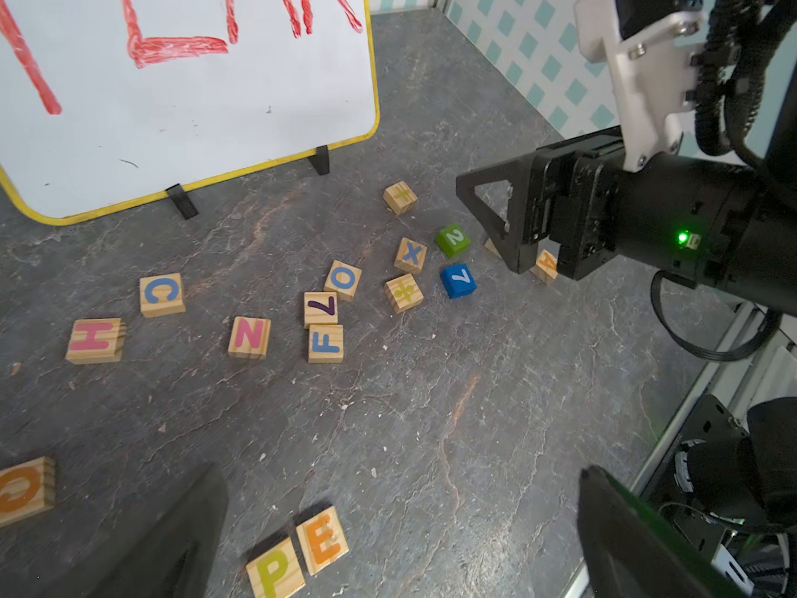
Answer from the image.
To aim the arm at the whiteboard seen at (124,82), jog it 22 centimeters left and 9 centimeters up.
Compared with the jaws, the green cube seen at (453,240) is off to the right.
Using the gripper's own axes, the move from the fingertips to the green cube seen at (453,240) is 6 centimeters right, 6 centimeters down and 33 centimeters forward.
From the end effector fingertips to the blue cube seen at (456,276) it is 31 centimeters.
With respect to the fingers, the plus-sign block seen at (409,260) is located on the right.
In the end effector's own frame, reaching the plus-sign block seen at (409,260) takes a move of 1 centimeter right, 7 centimeters down and 30 centimeters forward.
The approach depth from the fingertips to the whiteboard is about 27 centimeters.
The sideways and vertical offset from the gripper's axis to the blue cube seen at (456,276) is 6 centimeters right and 9 centimeters down.
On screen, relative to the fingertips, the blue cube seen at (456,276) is higher.
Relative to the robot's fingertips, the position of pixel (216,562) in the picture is lower.
